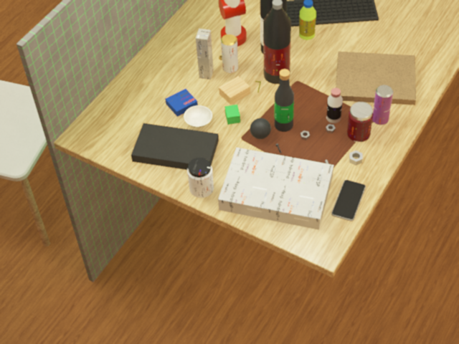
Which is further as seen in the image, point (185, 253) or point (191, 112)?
point (185, 253)

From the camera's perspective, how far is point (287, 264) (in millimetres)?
3387

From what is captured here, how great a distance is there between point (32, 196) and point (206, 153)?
91.3 cm

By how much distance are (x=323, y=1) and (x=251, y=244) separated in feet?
3.287

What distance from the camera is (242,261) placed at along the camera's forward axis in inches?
134.01

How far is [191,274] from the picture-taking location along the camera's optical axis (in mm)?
3373

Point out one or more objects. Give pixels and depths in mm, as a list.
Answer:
- bowl [198,116]: 2781 mm

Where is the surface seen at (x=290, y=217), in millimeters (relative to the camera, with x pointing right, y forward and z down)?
(174, 2476, 131)

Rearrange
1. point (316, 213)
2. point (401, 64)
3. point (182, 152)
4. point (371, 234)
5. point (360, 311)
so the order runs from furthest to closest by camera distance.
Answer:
point (371, 234) → point (360, 311) → point (401, 64) → point (182, 152) → point (316, 213)

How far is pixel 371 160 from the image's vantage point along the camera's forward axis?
8.665 ft

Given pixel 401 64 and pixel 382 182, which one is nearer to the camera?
pixel 382 182

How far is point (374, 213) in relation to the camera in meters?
3.524

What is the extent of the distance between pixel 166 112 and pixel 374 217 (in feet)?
3.713

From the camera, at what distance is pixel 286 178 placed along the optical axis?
2543mm

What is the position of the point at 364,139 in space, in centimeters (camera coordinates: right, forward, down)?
(41.9, 267.5, -10.1)

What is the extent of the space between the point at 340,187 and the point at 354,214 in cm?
11.3

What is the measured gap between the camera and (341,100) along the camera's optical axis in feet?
8.796

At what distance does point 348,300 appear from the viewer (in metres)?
3.273
